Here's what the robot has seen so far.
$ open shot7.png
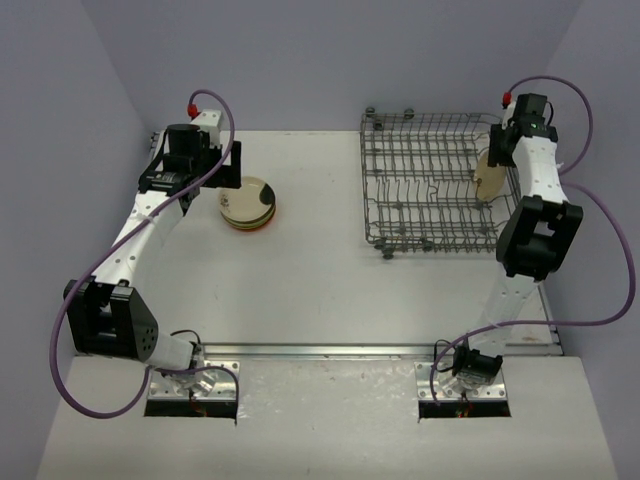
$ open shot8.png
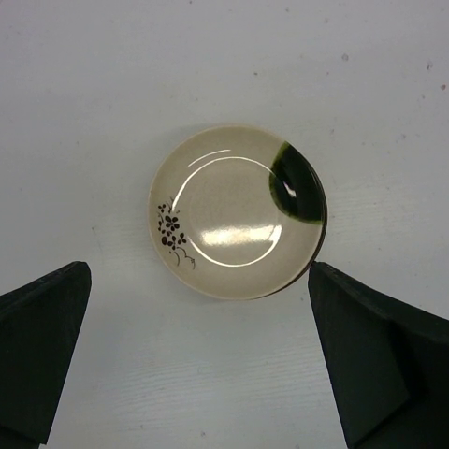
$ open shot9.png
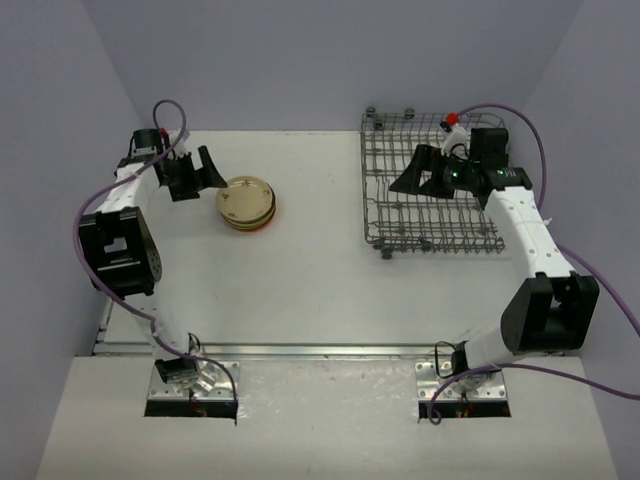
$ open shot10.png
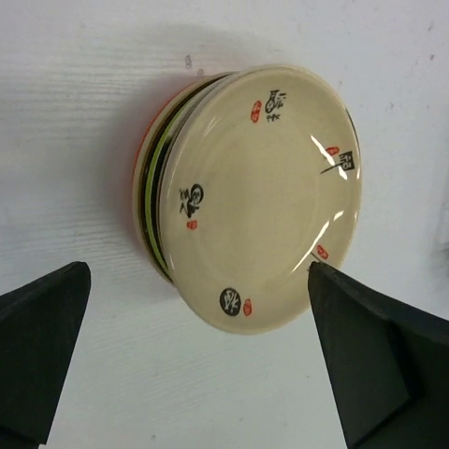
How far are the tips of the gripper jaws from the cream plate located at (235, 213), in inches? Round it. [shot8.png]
7 inches.
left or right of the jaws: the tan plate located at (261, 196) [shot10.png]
The answer is right.
